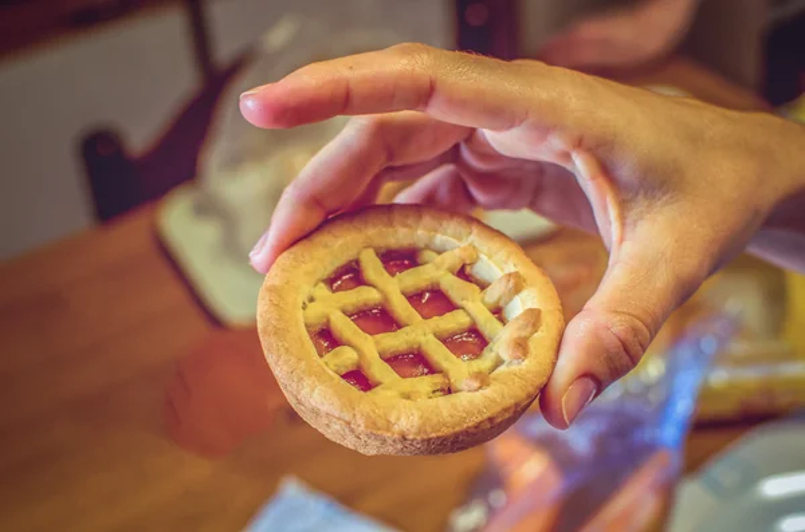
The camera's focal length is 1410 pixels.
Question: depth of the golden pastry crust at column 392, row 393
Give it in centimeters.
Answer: roughly 34.3 centimeters

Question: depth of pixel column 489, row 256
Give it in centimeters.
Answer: roughly 38.0 centimeters

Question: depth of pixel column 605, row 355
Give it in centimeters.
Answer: roughly 34.8 centimeters

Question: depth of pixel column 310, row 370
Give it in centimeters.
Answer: roughly 34.2 centimeters

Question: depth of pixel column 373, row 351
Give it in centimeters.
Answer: roughly 35.1 centimeters

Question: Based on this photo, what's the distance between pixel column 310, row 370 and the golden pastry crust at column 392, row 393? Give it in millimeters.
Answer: roughly 21 millimeters

